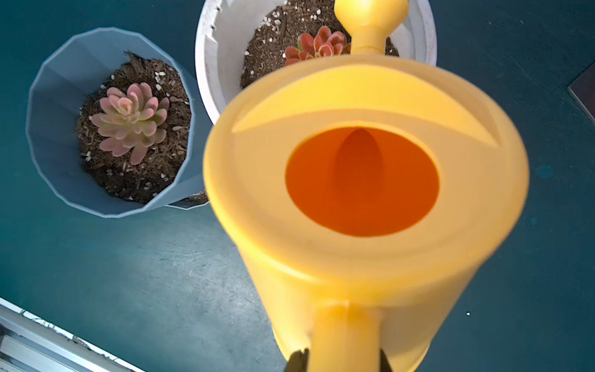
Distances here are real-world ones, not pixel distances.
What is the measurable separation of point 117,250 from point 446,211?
1.376ft

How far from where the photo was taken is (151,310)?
38.6 cm

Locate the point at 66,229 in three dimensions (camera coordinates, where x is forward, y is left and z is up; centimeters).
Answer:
(40.2, 28.6, -5.2)

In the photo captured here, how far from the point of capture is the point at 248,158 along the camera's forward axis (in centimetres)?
8.1

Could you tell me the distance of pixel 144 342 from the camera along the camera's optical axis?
15.23 inches

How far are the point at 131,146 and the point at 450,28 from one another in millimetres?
354

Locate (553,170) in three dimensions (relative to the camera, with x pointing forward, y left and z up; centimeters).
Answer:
(32.3, -29.7, 1.7)

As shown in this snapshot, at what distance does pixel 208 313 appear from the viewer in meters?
0.376

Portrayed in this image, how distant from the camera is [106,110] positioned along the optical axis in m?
0.275

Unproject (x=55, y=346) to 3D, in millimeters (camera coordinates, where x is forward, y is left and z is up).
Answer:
(401, 304, -190)

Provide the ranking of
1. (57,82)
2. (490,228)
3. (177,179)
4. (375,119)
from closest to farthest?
(490,228) < (375,119) < (177,179) < (57,82)

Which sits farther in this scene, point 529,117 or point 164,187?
point 529,117

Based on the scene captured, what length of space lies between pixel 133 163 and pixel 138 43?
0.094 m

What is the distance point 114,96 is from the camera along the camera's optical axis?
10.74 inches

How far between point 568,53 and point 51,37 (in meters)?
0.617

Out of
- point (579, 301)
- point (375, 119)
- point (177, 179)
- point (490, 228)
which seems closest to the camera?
point (490, 228)

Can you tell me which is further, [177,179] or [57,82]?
[57,82]

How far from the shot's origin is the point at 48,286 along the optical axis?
404mm

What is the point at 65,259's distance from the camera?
402 mm

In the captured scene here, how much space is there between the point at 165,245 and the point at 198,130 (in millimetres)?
194

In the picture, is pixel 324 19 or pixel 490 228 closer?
pixel 490 228

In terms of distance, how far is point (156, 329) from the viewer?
1.262ft

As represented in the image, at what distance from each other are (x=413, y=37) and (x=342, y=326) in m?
0.218
